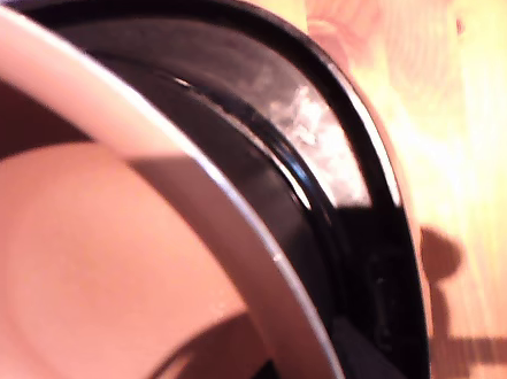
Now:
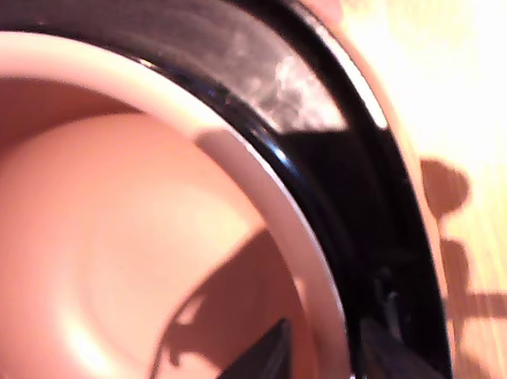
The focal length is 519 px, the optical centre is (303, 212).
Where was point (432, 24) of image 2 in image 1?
[427, 79]
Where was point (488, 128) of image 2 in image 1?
[474, 171]
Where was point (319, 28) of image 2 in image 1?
[331, 67]
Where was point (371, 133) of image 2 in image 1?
[369, 151]
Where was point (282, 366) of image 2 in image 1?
on the gripper
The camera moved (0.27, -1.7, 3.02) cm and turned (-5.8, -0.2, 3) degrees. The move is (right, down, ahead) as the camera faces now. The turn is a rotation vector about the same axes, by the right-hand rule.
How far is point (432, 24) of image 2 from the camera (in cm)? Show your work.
In image 1: (427, 79)
Lens distortion: small
Without the rotation = (427, 79) rotated by (5.8, 0.2, -3) degrees = (424, 15)
Parallax in y = 15 - 24 = -9 px, too small to triangulate
Depth by eye ≈ 28.6 cm
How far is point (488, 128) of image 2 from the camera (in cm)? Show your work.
In image 1: (474, 171)
Lens distortion: small
Without the rotation = (474, 171) rotated by (5.8, 0.2, -3) degrees = (475, 108)
Parallax in y = 108 - 128 = -20 px
Pixels from centre = 108 - 212 = -104 px
Depth = (focal length × move down - pixels from centre × move ahead) / parallax = (519 × (-1.7) - (-104) × 3.02) / (-20) = (-882.3 - (-314.08)) / (-20) = -568.22 / (-20) = 28.4 cm
